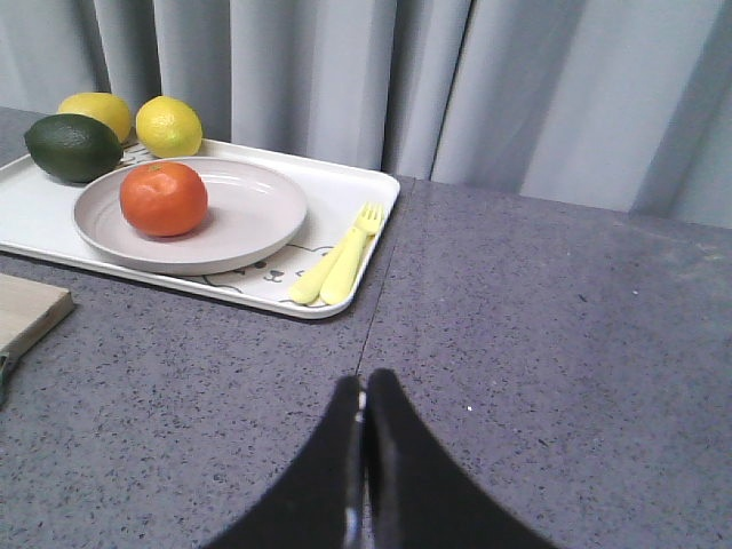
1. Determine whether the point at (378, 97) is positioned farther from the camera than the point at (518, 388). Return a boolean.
True
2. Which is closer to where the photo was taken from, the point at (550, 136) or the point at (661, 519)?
The point at (661, 519).
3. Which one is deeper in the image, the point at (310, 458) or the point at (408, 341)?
The point at (408, 341).
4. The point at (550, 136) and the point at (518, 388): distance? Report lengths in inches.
Around 14.2 inches.
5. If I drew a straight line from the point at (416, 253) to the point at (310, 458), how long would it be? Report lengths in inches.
Around 17.5 inches.
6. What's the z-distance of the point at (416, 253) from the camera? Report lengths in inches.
Around 20.5 inches.
